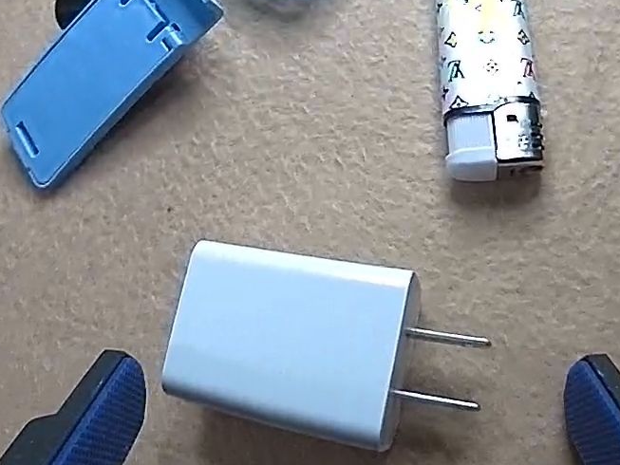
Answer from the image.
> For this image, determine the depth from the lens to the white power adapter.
0.106m
